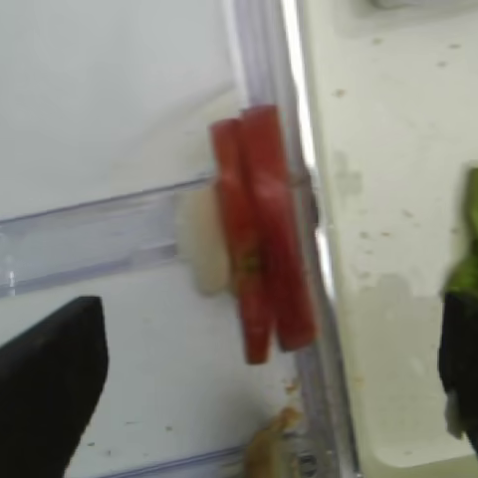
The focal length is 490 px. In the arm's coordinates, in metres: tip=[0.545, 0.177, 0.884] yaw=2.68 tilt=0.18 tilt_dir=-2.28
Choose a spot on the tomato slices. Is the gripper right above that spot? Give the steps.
Tomato slices: at (261, 269)
Where the gripper would land: (266, 273)
Error right in the image ≈ -0.001 m
Error up in the image ≈ 0.000 m
Image right, in the arm's axes = (cos(yaw), sin(yaw)) = (cos(2.68), sin(2.68)) = (-0.895, 0.445)
Image up, in the arm's axes = (-sin(yaw), cos(yaw)) = (-0.445, -0.895)
Move = error right × image right + error up × image up = -0.001 × (-0.895, 0.445) + 0.000 × (-0.445, -0.895) = (0.001, 0.000) m
New position = tip + move = (0.545, 0.177) + (0.001, 0.000) = (0.546, 0.177) m
Length of the move = √(0.001² + 0.000²) = 0.001 m
Lined up (within 0.02 m)? 0.001 < 0.02, so yes
